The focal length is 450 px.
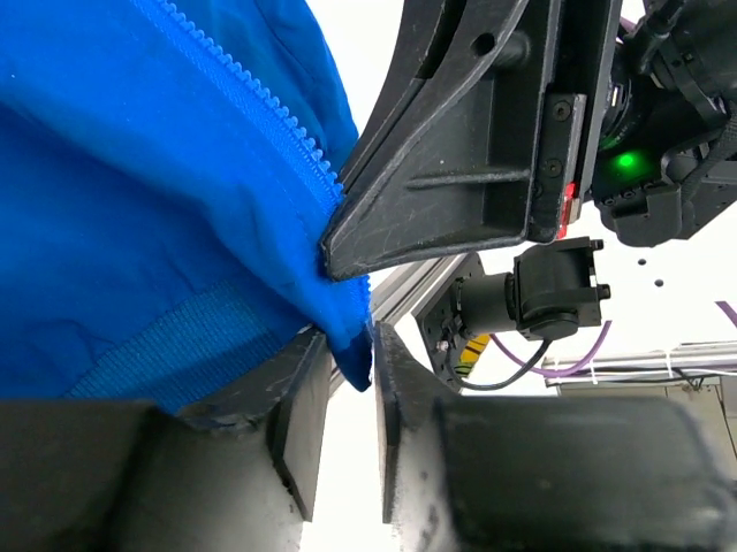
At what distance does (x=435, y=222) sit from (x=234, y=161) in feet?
0.214

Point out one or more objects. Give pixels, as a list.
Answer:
- zipper teeth (251, 83)

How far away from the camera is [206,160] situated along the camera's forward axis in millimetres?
119

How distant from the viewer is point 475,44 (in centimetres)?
13.3

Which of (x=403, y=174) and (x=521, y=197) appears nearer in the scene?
(x=403, y=174)

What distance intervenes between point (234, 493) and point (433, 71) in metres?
0.132

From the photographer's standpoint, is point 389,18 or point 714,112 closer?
point 714,112

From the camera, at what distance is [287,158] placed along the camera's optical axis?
4.80 inches

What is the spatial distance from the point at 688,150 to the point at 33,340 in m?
0.284

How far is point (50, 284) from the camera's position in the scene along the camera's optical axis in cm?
13.7

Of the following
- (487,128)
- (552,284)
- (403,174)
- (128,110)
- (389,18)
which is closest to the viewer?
(128,110)

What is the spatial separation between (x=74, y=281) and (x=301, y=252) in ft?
0.240

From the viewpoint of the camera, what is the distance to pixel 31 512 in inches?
1.15

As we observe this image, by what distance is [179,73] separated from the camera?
4.63 inches

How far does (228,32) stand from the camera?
26.5cm

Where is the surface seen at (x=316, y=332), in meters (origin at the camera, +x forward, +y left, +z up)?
(0.132, 0.015, -0.015)

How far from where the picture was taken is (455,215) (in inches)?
6.07

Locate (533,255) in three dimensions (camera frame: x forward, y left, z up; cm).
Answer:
(43.4, -15.9, 2.3)
